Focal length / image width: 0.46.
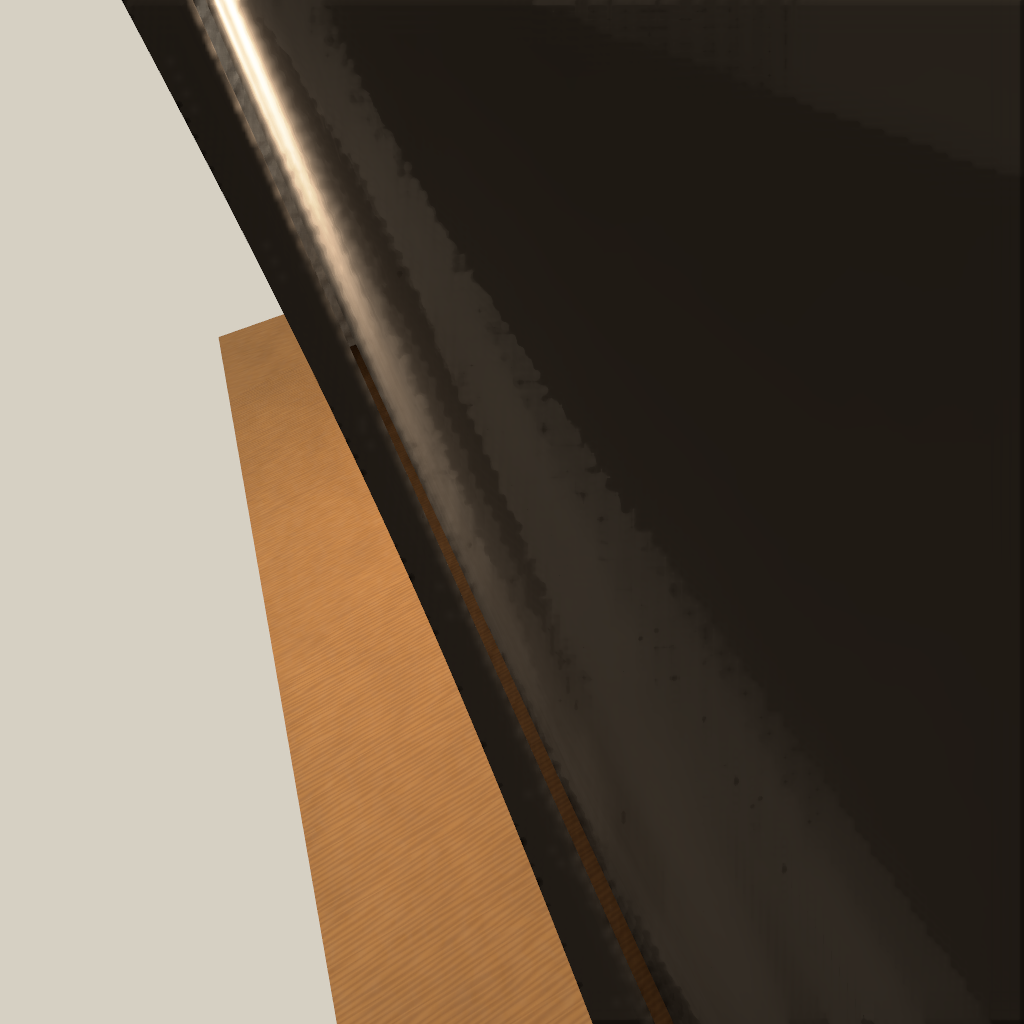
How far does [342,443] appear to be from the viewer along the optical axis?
3.05m

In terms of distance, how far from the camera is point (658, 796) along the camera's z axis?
0.828ft

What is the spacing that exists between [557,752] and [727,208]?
1.18 m

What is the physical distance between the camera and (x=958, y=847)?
2.74 inches

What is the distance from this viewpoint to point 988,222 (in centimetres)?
3.8

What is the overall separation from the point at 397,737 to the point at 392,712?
0.342 feet

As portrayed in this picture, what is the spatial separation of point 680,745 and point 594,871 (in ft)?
6.30

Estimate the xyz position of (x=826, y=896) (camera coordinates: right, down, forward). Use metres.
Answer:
(0.074, 0.091, 0.117)

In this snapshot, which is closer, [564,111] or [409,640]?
[564,111]

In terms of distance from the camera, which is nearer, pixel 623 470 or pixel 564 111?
pixel 564 111

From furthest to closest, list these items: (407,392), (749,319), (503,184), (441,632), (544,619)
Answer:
(407,392), (544,619), (503,184), (749,319), (441,632)

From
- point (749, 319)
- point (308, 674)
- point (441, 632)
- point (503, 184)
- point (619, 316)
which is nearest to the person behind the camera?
point (441, 632)

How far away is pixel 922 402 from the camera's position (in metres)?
0.05

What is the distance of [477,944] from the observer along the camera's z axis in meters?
1.62

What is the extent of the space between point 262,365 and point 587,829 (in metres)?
3.61

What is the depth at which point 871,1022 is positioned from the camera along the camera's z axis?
0.12 metres

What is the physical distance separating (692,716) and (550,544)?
0.347ft

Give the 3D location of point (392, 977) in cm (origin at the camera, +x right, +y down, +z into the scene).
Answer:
(-38.7, 150.8, 160.2)

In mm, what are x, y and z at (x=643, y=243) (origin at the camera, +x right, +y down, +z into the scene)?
(21, -42, 78)

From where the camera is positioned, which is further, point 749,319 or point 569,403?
point 569,403

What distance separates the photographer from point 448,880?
5.681 ft

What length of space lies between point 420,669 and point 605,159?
2267 millimetres

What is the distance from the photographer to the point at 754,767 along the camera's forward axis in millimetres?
124
